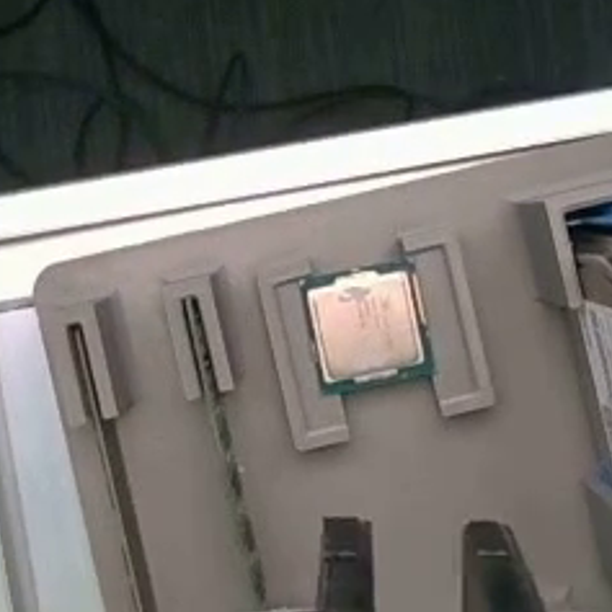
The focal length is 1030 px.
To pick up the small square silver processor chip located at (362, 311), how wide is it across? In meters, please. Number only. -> 0.035
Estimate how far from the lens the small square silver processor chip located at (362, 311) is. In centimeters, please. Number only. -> 32.1
